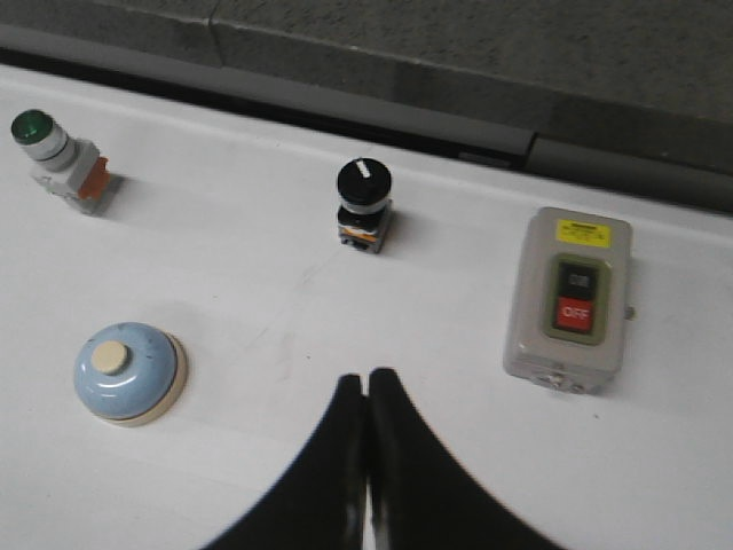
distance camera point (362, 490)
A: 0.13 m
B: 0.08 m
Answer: B: 0.08 m
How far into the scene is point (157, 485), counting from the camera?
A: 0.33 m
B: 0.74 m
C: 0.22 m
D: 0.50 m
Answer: A: 0.33 m
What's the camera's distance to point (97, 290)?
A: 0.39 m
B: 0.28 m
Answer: A: 0.39 m
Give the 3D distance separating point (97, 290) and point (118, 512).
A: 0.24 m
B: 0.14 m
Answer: B: 0.14 m
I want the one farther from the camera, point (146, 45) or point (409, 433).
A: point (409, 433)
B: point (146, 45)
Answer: B: point (146, 45)
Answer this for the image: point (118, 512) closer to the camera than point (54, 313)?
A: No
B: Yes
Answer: B: Yes
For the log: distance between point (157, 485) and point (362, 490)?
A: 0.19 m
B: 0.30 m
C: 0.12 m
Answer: B: 0.30 m
